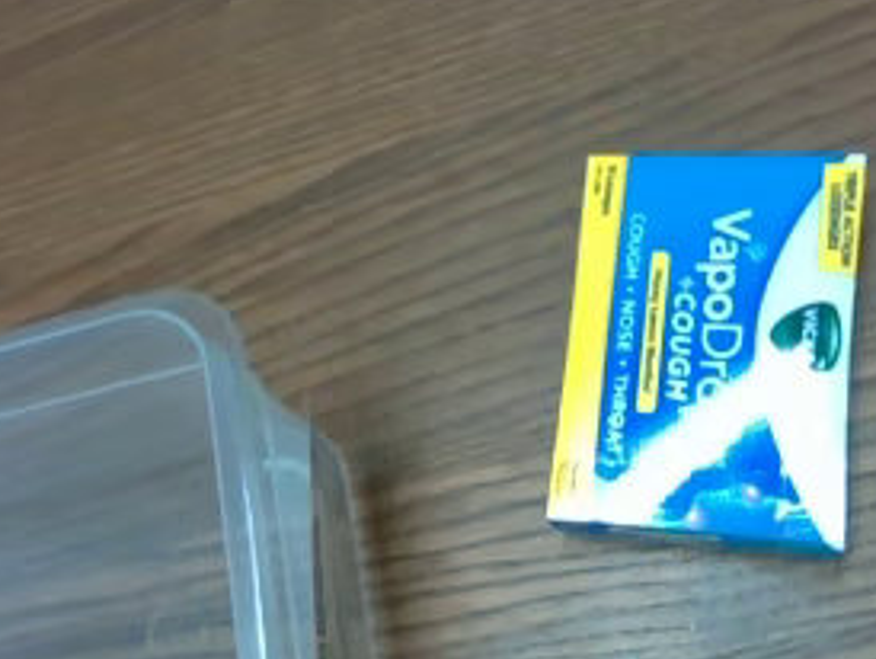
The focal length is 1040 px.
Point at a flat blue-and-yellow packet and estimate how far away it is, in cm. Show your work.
Location: (708, 350)
Opposite edges: (696, 534), (717, 154)
Size in pixels = sqrt((717 - 696)^2 + (534 - 154)^2) = 381 px
Physical size: about 11.0 cm
Depth = focal length * physical size / size in pixels = 1040 * 11.0 / 381 = 30.0 cm
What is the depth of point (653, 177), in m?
0.303
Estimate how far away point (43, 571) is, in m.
0.354
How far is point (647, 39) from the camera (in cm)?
34.6
